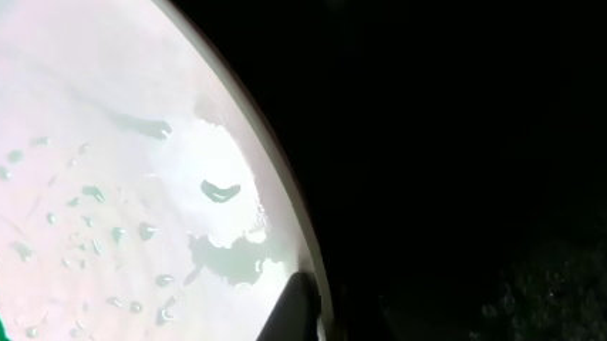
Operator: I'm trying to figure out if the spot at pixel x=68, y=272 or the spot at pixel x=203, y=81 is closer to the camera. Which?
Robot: The spot at pixel x=203, y=81.
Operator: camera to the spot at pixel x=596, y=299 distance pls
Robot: 3.5 in.
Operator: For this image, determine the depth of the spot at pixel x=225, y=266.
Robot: 4.2 in.
